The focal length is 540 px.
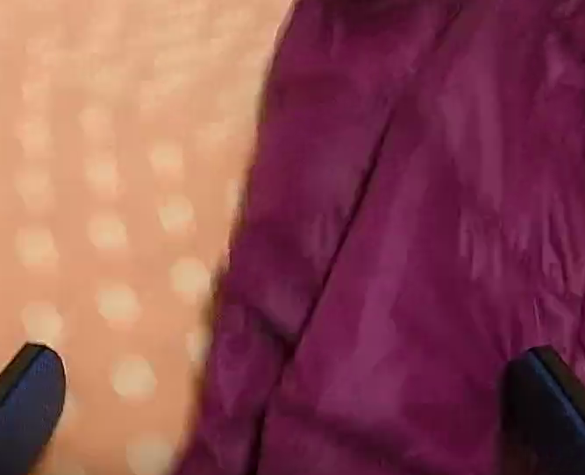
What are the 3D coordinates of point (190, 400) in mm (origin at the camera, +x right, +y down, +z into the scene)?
(-22, 35, 112)

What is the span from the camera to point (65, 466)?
9.7cm

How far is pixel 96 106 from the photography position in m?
0.148

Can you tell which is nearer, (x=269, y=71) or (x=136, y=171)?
(x=136, y=171)

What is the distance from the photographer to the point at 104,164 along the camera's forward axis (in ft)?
0.453

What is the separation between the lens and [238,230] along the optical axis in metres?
0.133

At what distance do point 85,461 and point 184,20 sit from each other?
0.483 feet

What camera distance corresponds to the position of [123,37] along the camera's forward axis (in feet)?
0.545

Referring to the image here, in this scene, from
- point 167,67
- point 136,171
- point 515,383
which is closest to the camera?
point 515,383

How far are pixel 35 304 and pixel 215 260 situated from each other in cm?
4.5

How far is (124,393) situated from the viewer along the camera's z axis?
0.356ft

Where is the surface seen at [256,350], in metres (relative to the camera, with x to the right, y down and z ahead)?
(-0.008, 0.024, 0.114)

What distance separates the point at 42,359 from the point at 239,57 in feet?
0.394

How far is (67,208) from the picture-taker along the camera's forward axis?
12.8 cm

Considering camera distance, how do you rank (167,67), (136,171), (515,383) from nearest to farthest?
(515,383) < (136,171) < (167,67)

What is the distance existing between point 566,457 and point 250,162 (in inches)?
4.23

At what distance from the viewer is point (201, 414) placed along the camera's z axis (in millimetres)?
109

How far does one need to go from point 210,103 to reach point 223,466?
4.15 inches

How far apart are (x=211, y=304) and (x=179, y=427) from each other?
31mm

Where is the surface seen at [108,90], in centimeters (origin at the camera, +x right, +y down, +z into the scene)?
(-5.6, -4.4, 15.2)

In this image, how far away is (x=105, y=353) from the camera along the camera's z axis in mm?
112

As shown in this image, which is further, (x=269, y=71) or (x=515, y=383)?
(x=269, y=71)
